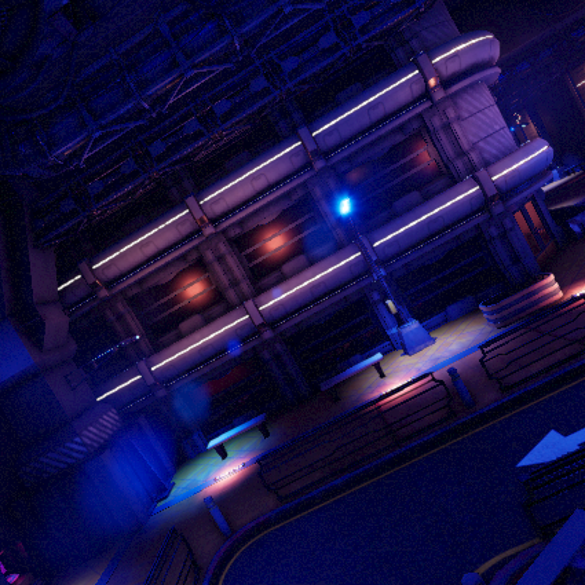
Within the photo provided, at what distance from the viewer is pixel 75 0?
910 centimetres

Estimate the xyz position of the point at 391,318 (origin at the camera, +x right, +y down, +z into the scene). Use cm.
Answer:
(390, 112, 1807)

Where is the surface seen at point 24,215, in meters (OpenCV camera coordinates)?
(-9.07, -2.56, 14.30)

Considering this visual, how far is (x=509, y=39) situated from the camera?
25.2m

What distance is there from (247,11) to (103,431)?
547 inches

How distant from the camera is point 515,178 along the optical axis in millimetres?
17044

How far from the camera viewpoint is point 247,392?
1866 cm

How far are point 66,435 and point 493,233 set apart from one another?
17.2 metres

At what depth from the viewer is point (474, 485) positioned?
27.5 ft

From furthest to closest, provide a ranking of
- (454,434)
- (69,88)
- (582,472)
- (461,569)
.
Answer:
(454,434)
(69,88)
(582,472)
(461,569)

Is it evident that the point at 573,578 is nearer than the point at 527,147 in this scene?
Yes

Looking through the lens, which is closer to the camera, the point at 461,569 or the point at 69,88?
the point at 461,569

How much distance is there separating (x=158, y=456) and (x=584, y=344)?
14698mm

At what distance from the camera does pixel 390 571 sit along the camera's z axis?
23.9ft

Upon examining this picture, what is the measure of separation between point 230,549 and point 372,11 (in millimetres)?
15821

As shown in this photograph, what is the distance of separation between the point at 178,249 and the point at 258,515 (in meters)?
10.5

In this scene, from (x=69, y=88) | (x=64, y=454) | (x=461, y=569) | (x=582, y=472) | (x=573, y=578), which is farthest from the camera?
(x=64, y=454)

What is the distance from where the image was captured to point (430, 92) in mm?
16849

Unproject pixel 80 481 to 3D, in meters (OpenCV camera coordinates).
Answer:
(-7.08, 6.29, 13.79)

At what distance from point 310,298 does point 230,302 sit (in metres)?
3.31

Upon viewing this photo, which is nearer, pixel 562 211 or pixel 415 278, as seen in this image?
pixel 415 278

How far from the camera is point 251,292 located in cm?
1787

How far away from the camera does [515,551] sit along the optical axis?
655cm
